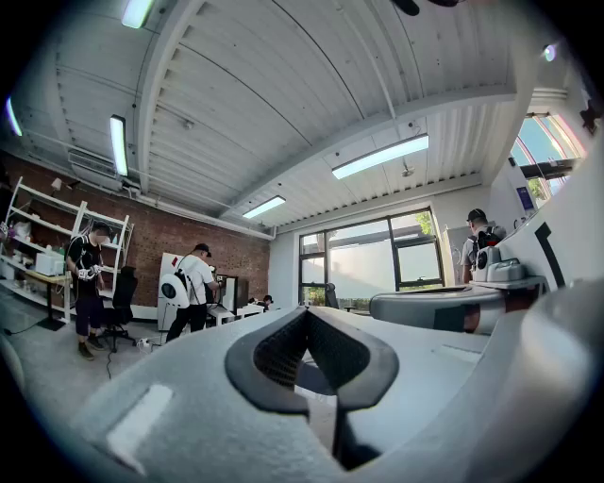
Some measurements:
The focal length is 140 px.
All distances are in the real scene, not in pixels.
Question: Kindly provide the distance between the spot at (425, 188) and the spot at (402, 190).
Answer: Approximately 0.45 m.

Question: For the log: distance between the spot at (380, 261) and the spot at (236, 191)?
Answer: About 3.35 m apart.

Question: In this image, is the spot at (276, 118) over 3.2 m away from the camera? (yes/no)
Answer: no

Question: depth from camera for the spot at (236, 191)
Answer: Its depth is about 2.63 m.

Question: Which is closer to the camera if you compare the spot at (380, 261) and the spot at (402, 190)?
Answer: The nearer one is the spot at (402, 190).

